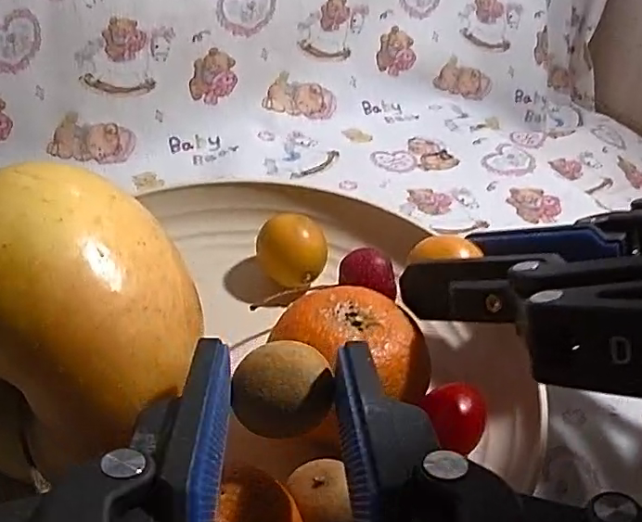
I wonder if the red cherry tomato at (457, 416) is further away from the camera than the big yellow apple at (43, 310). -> yes
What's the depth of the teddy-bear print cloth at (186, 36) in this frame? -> about 28.8cm
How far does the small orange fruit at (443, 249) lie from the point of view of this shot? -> about 17.5cm
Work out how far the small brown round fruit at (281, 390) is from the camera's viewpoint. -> about 12.3cm
